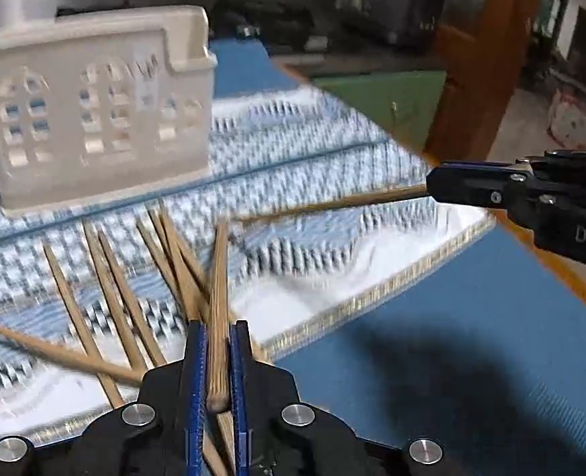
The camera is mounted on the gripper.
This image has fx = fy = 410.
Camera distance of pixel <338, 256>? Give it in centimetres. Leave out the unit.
33.4
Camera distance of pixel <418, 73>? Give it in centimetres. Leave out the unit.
107.7
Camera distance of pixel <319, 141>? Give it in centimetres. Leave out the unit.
45.9
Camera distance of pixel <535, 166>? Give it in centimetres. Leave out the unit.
18.8
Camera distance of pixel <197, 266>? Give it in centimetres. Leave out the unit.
28.7
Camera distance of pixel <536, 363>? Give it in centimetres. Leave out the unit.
28.8
